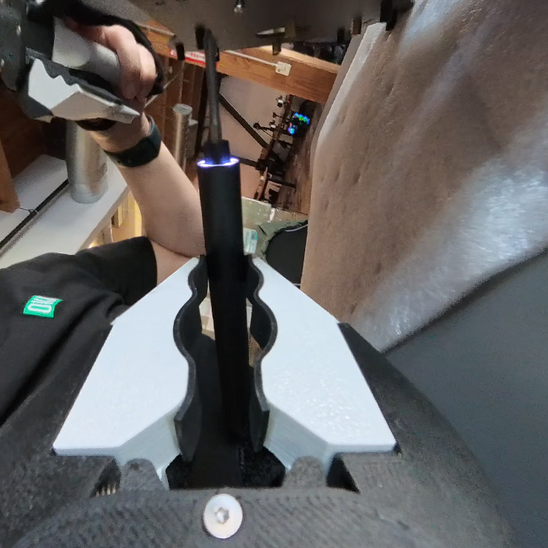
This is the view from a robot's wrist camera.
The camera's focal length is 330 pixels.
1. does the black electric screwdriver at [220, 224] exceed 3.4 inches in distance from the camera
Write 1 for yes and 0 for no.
1
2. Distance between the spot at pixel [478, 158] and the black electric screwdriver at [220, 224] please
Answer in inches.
They're about 3 inches apart.
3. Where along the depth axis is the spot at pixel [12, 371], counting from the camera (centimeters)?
Roughly 23 centimeters.
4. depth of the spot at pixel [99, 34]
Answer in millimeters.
About 246 millimeters.
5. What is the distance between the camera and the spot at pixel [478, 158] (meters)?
About 0.11 meters from the camera.
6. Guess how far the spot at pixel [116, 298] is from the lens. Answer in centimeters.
35 centimeters.
